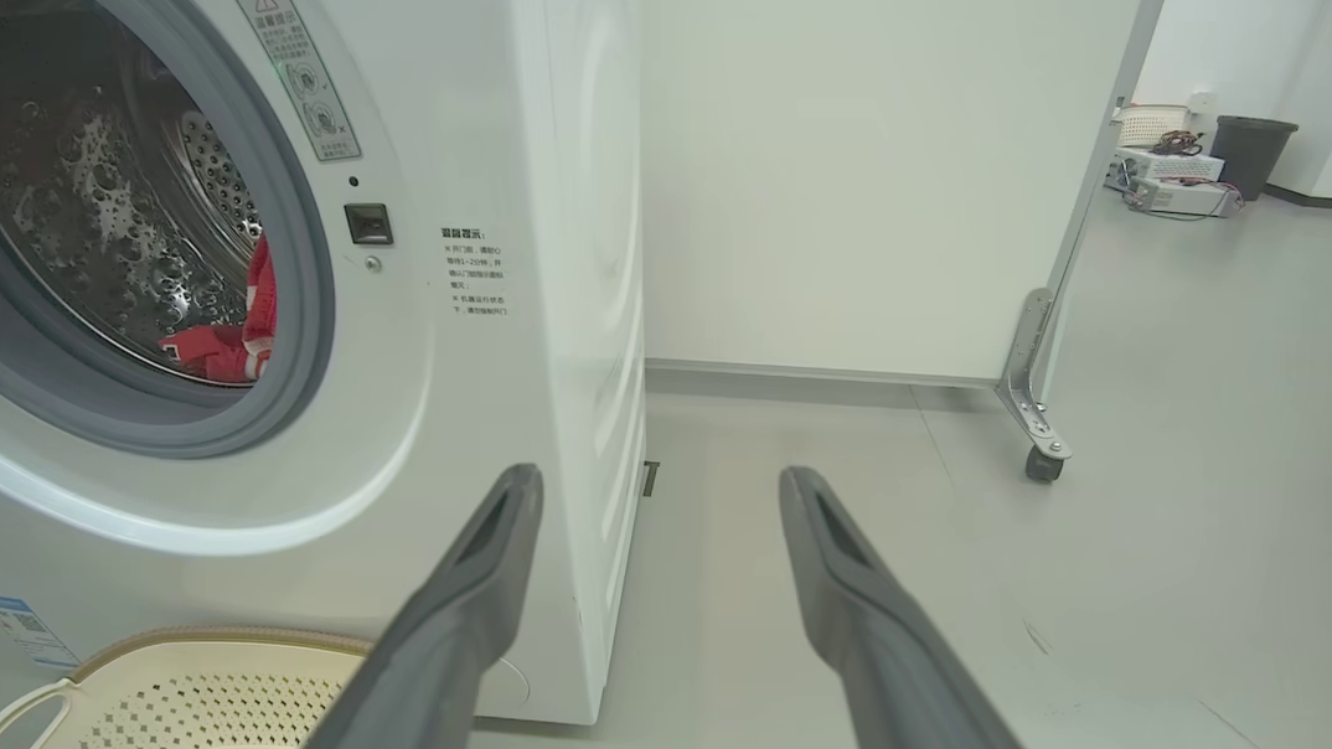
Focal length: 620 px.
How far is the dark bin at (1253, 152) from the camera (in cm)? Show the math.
Physical span ≈ 20.7 cm
Edges: (1217, 132), (1274, 164)
Span in the image = sqrt((1274 - 1217)^2 + (164 - 132)^2) = 65 px
Depth = focal length * physical span / span in the image = 620 * 20.7 / 65 = 197.4 cm
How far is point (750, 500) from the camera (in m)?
0.793
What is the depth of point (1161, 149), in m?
2.096
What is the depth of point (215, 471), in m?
0.408
